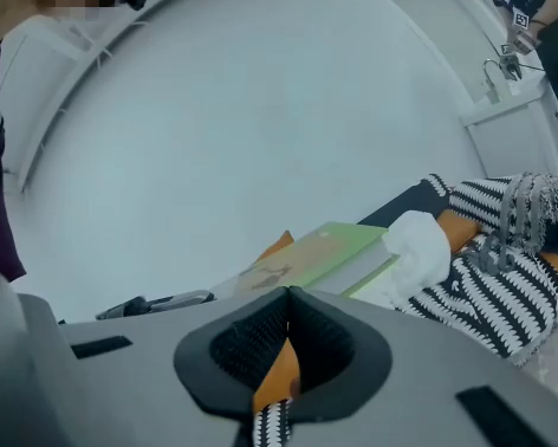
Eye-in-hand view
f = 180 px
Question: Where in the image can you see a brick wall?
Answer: I don't see any brick wall in this image.

Question: Depth to the white cloth seen at (425, 244), please. Tell me briefly.
Answer: Looks like 553 millimeters.

